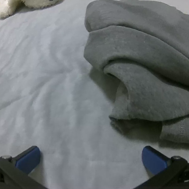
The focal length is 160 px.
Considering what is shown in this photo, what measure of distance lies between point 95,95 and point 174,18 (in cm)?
17.0

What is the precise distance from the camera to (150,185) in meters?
0.061

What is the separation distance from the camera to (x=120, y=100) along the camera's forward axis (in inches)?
5.77

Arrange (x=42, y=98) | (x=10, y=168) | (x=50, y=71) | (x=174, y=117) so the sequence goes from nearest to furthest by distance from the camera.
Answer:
1. (x=10, y=168)
2. (x=174, y=117)
3. (x=42, y=98)
4. (x=50, y=71)

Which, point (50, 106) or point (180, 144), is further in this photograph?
point (50, 106)

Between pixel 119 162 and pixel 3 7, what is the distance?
1.495 feet

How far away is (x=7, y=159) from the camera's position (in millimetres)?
85

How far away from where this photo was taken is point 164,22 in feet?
0.603

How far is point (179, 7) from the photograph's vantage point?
0.357 m

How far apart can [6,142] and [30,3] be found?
1.205 feet

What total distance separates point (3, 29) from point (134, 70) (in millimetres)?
356

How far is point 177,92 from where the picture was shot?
0.135m

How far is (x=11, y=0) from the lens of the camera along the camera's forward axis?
12.64 inches

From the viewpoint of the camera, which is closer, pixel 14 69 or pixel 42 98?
pixel 42 98

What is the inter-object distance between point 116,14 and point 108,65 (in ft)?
0.223

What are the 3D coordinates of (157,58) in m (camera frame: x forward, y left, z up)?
(0.135, -0.058, 0.035)

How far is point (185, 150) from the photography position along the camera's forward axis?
130mm

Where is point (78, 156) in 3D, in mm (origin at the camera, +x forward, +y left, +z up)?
(135, 15, -57)

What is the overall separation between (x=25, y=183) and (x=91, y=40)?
14.6cm

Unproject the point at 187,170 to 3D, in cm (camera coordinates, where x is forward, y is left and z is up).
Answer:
(7.5, -5.6, -4.4)

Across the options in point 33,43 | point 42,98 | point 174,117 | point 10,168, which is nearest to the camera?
point 10,168

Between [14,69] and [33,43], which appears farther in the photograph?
[33,43]

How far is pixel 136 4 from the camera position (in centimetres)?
20.0
